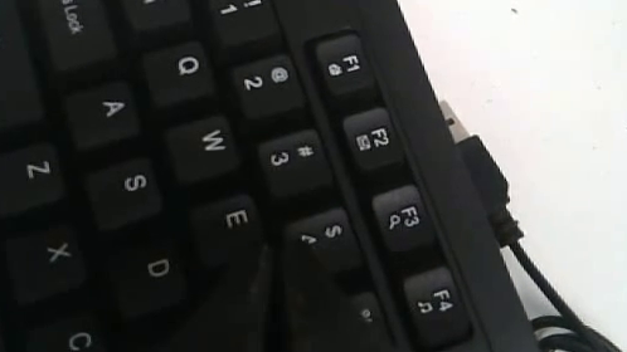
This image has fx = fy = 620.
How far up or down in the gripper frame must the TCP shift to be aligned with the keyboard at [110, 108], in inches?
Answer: up 1.3
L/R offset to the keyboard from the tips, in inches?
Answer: left 1.4
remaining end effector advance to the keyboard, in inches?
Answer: 1.3
